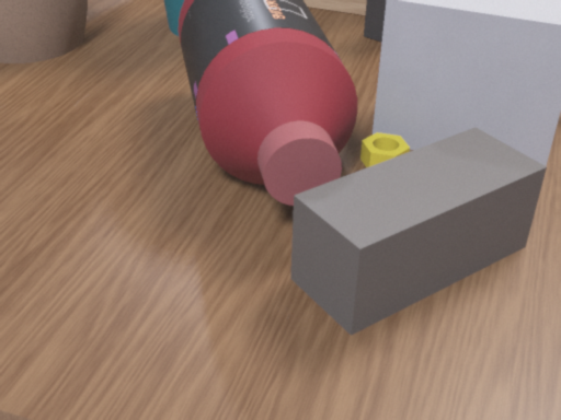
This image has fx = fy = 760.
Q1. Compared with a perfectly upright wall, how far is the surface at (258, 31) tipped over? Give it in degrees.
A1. 77

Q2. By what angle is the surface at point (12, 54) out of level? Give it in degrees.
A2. 75

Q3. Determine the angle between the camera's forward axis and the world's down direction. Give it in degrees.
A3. 55

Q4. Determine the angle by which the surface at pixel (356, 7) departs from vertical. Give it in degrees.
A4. 0

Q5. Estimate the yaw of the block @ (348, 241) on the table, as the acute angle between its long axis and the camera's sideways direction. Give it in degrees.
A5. 35

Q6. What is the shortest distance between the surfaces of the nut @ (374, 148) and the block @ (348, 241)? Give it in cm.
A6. 3.4

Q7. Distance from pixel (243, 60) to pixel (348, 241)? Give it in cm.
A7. 9.5

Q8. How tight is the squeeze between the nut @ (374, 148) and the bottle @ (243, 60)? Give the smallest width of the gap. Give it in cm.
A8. 1.5

